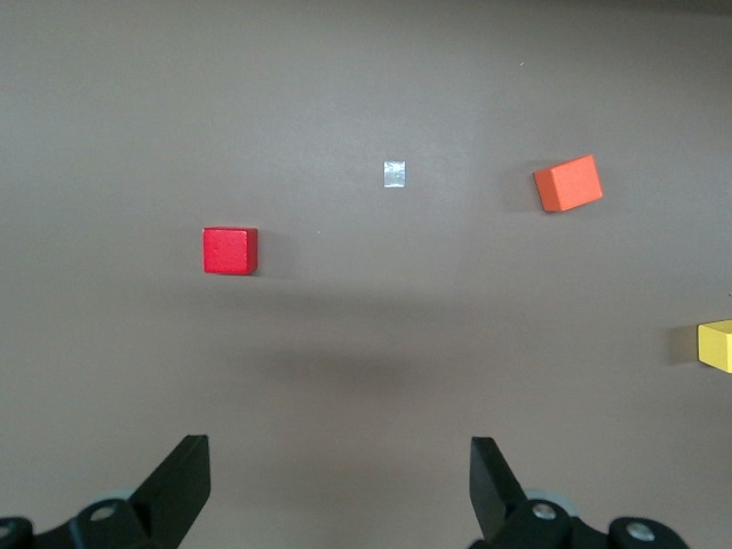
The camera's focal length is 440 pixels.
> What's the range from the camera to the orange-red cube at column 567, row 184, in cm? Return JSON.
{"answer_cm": 48.7}
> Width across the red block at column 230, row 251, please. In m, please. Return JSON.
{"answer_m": 0.060}
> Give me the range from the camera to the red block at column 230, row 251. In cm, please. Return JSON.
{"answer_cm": 49.0}
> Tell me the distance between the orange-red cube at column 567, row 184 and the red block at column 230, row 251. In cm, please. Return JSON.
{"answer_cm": 38.0}
